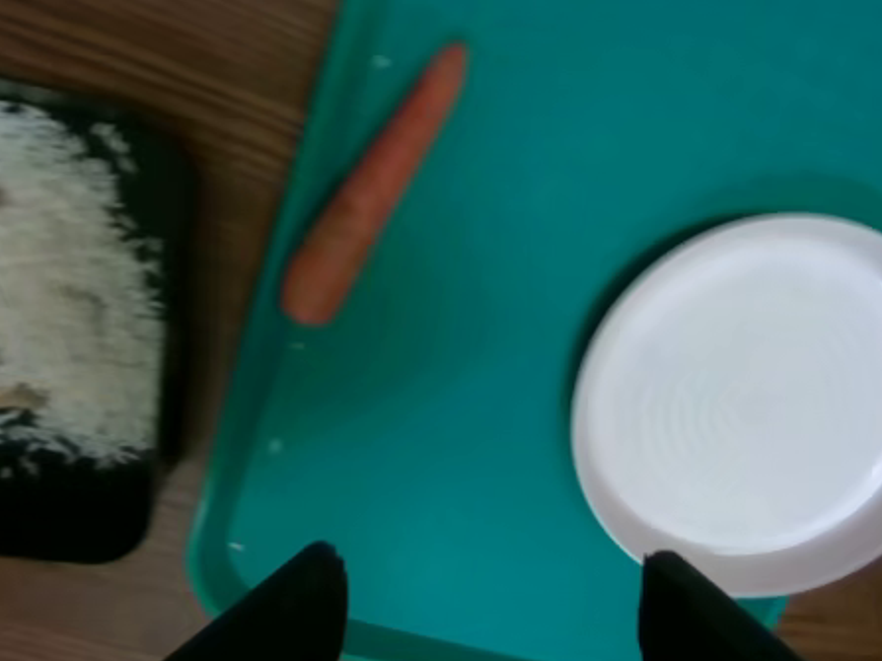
Gripper yanks the carrot sideways, camera view: which way does it go, left or right?
(A) left
(B) right
B
On which side of the carrot, left or right as the camera sees it, should a brace go so it doesn't tip when the gripper pulls it sideways?
(A) left
(B) right
B
Is the right half of the image free of the part of the black tray at 66,514?
(A) no
(B) yes
B
Should someone behind the camera, looking the same way, grab the teal tray at 675,111 with their left or right hand to avoid reaching across their body?
(A) left
(B) right
B
